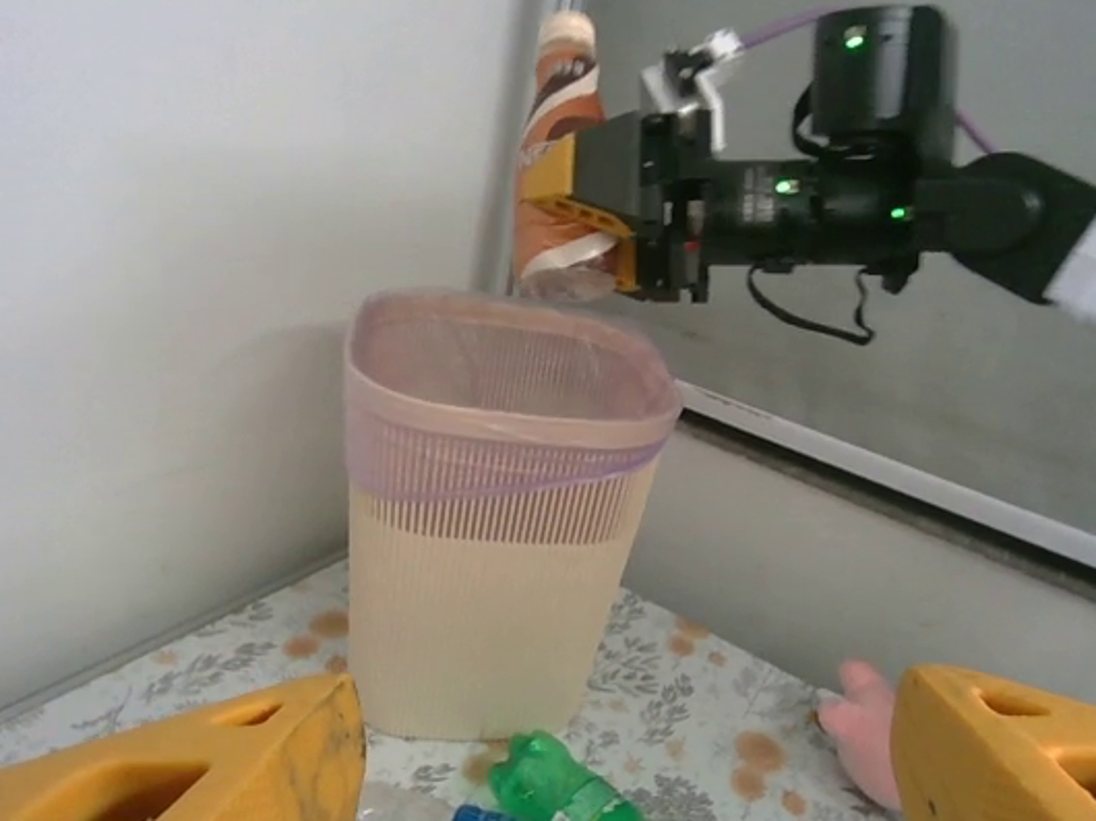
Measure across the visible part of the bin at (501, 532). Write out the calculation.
Real size ≈ 20.9 cm
Edges: (350, 515), (640, 515)
Apparent size = 640 - 350 = 290 px
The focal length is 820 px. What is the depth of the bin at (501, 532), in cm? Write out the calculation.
Depth = focal length · real size / apparent size = 820 · 20.9 / 290 = 59.1 cm
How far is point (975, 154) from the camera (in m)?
0.719
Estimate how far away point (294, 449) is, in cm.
80.4
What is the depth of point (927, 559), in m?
0.854
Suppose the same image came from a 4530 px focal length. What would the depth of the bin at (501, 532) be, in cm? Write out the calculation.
Depth = focal length · real size / apparent size = 4530 · 20.9 / 290 = 326.5 cm
